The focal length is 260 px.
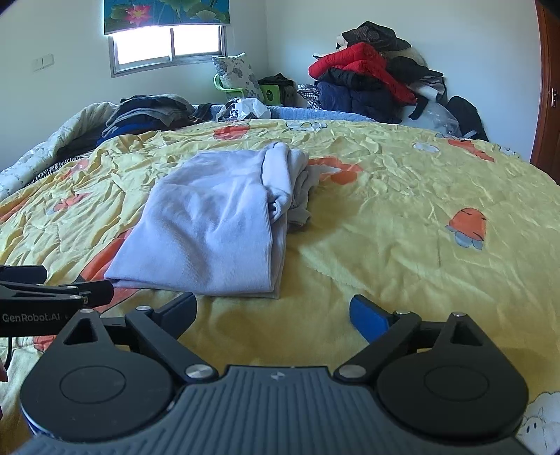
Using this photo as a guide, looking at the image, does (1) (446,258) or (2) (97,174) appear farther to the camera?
(2) (97,174)

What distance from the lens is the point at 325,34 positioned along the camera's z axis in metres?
1.85

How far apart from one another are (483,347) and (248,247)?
6.44 inches

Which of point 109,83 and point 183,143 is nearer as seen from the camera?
point 183,143

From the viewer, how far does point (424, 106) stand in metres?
1.32

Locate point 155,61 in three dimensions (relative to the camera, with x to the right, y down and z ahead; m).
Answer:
(-1.029, -1.477, 1.695)

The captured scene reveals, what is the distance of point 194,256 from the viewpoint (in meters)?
0.19

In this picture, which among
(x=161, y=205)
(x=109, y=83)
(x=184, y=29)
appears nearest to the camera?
(x=161, y=205)

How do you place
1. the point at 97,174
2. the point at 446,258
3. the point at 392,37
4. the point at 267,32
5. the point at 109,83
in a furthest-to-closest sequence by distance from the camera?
the point at 267,32 > the point at 109,83 > the point at 392,37 > the point at 97,174 > the point at 446,258

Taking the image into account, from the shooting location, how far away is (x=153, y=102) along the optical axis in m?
0.65

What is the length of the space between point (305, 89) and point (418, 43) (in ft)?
3.45

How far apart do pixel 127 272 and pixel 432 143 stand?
24.27 inches

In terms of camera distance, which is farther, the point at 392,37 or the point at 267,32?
the point at 267,32

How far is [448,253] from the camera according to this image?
0.647ft

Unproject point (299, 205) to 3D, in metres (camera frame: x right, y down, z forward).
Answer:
(0.022, -0.026, 0.239)

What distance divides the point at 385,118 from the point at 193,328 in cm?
156.1

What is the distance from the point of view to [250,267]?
17.8cm

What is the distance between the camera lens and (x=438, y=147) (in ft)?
1.54

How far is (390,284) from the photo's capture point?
175 mm

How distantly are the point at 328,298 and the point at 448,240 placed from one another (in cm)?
14.2

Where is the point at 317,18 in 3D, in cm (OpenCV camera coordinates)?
(39.3, -202.6, 179.6)

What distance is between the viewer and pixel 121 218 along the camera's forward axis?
11.01 inches

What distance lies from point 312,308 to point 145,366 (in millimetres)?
126
